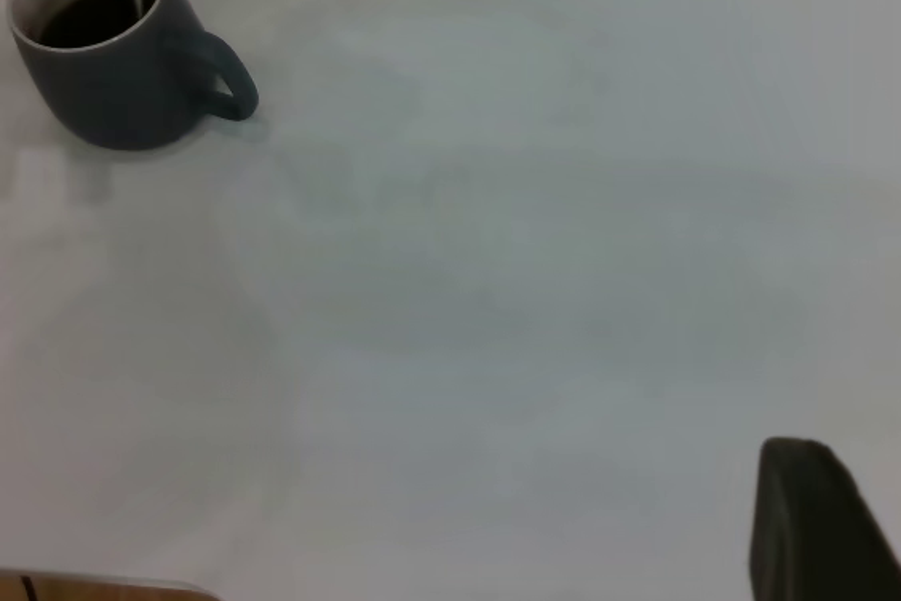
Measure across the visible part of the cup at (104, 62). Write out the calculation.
Physical span ≈ 9.5 cm
Endpoints: (47, 101), (189, 6)
Apparent span = √((189 - 47)² + (101 - 6)²) = 171 px
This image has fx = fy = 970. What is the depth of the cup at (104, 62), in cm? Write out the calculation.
Distance from the camera = focal length · physical span / apparent span = 970 · 9.5 / 171 = 53.9 cm
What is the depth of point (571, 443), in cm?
48.7
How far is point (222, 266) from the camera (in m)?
0.54
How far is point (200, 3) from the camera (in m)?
0.63
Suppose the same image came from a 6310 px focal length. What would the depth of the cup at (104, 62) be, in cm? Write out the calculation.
Distance from the camera = focal length · physical span / apparent span = 6310 · 9.5 / 171 = 350.6 cm
